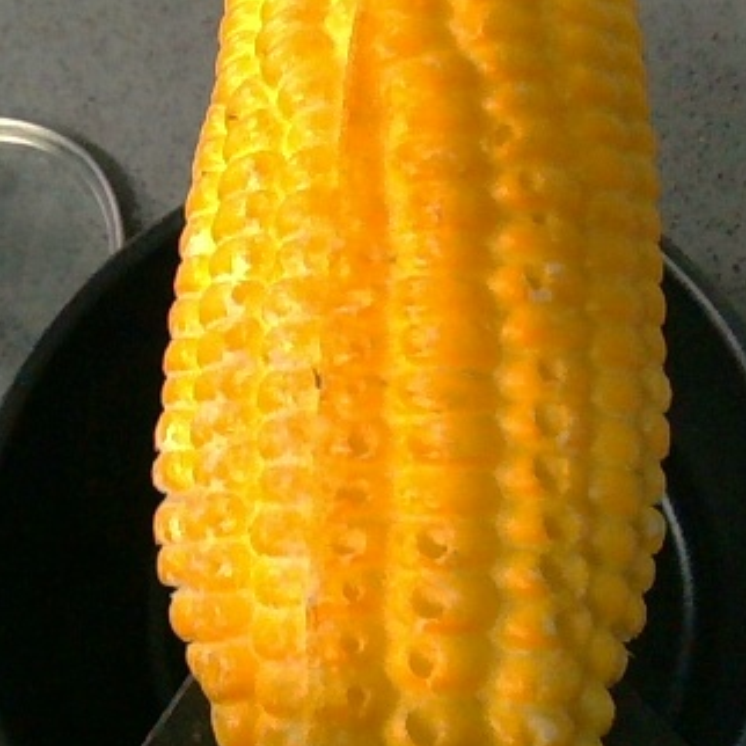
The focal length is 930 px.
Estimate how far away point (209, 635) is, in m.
0.07
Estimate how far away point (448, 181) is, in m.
0.07
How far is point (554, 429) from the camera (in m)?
0.07
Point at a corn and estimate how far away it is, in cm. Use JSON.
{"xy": [411, 436], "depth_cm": 7.1}
